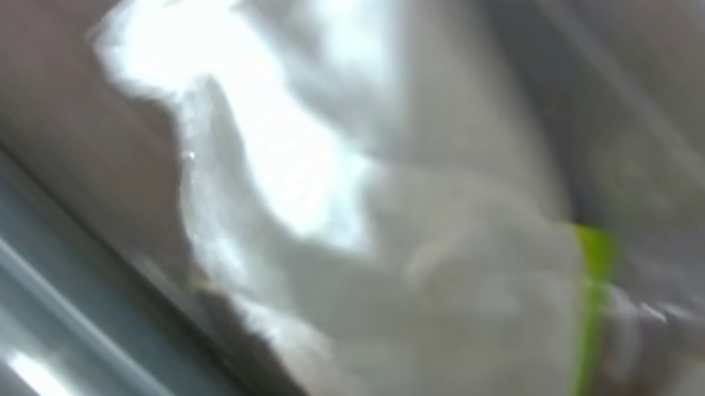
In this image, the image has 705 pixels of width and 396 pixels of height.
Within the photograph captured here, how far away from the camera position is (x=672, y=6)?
0.783 feet

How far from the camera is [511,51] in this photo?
0.223 metres

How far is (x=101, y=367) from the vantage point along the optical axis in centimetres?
18.3

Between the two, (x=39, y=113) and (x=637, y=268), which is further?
(x=637, y=268)

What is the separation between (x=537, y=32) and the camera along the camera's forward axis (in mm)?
226

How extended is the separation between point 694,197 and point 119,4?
21.1 centimetres

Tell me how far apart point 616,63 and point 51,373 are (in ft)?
0.704

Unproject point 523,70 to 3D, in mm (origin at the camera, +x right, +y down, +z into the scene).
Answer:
(61, -45, 223)

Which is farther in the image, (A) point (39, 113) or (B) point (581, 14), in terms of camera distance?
(B) point (581, 14)

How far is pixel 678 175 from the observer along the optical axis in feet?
0.757

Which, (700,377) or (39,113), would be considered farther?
(700,377)

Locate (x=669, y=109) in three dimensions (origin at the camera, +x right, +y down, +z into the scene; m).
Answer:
(0.120, -0.033, 0.233)

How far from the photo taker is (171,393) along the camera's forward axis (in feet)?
0.608

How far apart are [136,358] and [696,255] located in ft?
0.649

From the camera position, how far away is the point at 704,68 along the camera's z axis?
0.783 ft

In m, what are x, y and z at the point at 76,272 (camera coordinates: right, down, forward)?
(-0.079, 0.022, 0.185)

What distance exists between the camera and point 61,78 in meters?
0.191

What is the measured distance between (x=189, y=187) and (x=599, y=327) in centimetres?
14.7

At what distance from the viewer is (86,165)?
0.189 meters

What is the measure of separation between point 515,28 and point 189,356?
0.156m

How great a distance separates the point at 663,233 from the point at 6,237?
0.712 feet
